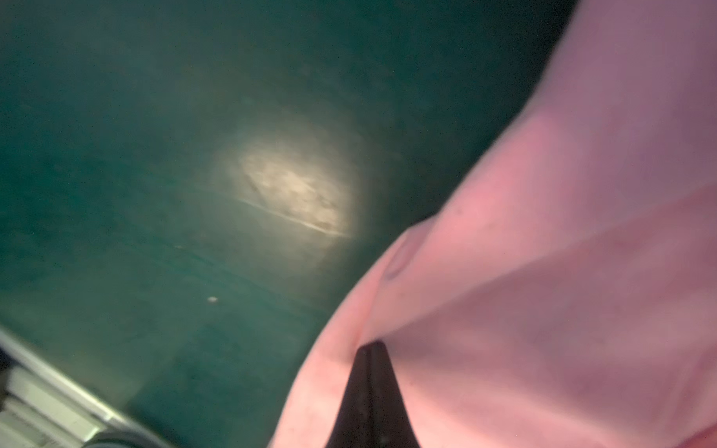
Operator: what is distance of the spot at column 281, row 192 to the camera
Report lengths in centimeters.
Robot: 8.9cm
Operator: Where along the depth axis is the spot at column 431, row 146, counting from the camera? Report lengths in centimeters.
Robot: 7.6cm
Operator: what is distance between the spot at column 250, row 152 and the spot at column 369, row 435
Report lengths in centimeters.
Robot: 8.1cm
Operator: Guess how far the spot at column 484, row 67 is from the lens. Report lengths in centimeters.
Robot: 6.7cm
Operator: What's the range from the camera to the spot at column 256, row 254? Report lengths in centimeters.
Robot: 9.9cm
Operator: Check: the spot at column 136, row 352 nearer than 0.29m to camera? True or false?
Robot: True
